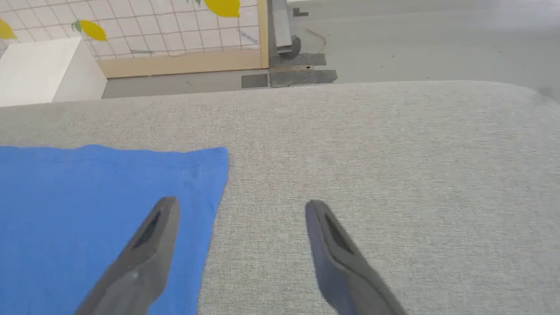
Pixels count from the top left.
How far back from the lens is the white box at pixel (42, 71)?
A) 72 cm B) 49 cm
A)
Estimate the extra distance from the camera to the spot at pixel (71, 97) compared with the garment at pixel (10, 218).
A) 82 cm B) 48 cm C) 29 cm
B)
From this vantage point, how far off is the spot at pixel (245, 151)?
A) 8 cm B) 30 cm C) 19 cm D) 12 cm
B)
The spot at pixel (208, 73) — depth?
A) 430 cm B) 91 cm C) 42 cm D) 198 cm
B)
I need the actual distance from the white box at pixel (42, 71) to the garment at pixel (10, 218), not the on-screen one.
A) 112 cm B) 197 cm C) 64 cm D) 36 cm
C)
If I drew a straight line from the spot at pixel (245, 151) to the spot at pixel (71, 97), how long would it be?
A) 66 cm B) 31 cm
A)
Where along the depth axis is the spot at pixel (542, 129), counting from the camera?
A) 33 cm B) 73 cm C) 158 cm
A)
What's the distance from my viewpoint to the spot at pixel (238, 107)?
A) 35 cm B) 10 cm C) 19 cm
A)
